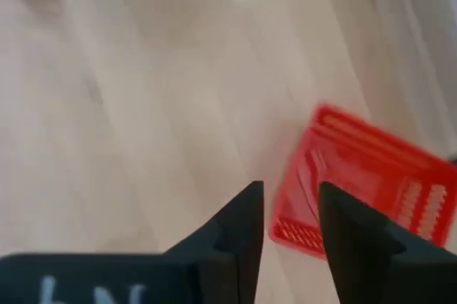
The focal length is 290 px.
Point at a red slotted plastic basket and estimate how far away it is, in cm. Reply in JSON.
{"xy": [364, 190], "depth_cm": 29.1}
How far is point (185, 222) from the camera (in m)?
0.26
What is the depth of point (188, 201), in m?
0.26
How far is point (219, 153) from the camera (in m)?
0.26
